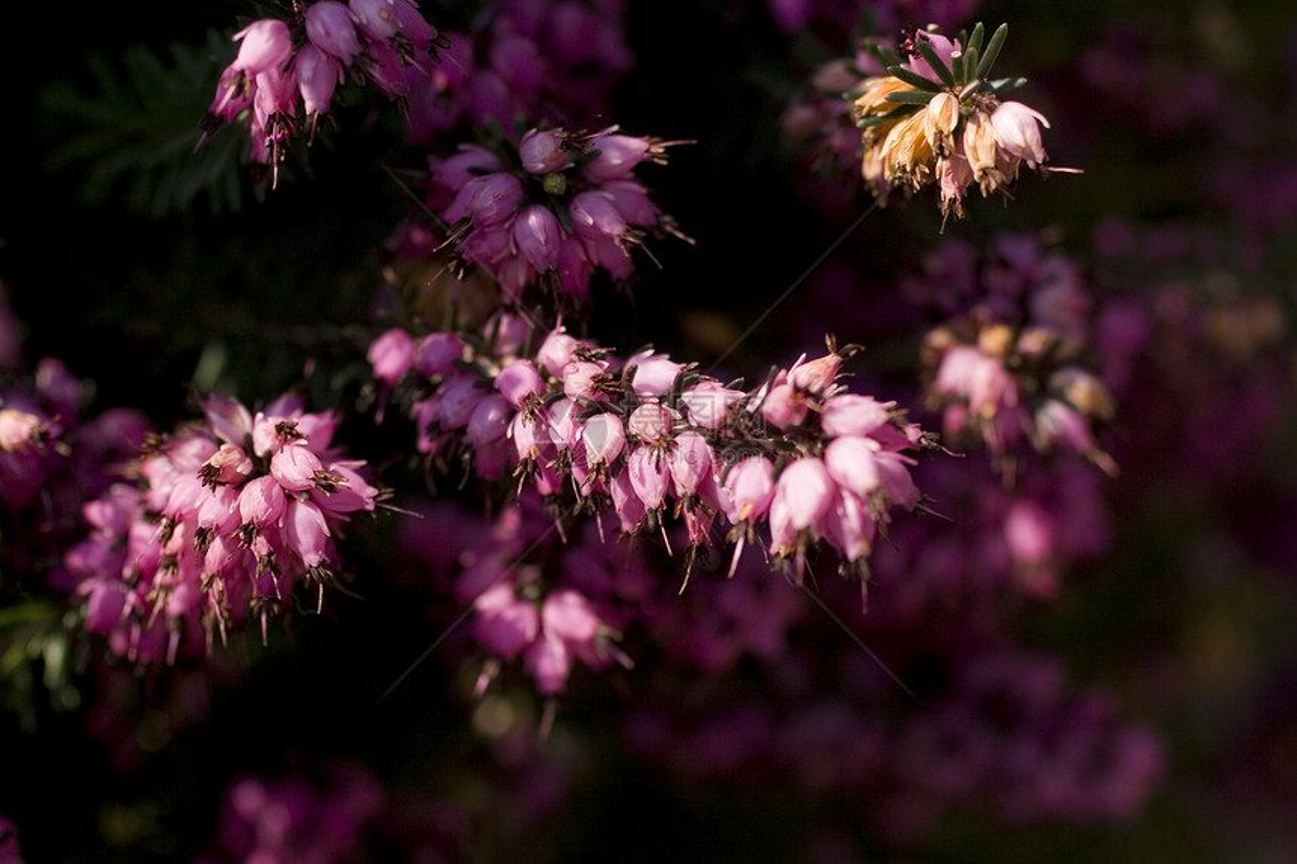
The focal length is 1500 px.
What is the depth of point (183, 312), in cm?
16.2
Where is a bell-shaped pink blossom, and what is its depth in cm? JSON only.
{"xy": [486, 199], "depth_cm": 12.7}
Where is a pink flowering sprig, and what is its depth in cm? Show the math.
Location: (664, 441)
Edges: (379, 377), (922, 499)
Apparent size = sqrt((922 - 379)**2 + (499 - 377)**2) = 557 px
True size ~ 4.5 cm
Distance = focal length * true size / apparent size = 1500 * 4.5 / 557 = 12.1 cm
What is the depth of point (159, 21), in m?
0.172
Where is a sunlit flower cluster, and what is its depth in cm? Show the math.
Location: (214, 528)
Edges: (88, 618), (338, 419)
Apparent size = sqrt((338 - 88)**2 + (618 - 419)**2) = 320 px
True size ~ 2.8 cm
Distance = focal length * true size / apparent size = 1500 * 2.8 / 320 = 13.1 cm
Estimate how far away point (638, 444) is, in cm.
12.0
